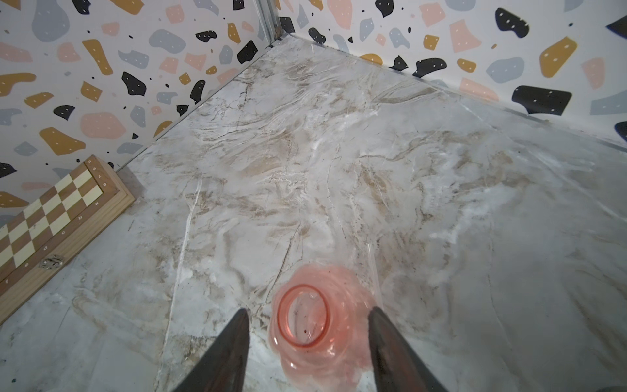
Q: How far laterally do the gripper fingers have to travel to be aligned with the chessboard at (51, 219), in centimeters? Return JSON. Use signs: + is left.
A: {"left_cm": 37.7}
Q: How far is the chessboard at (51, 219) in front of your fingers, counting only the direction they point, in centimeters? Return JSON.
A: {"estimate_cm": 20.4}
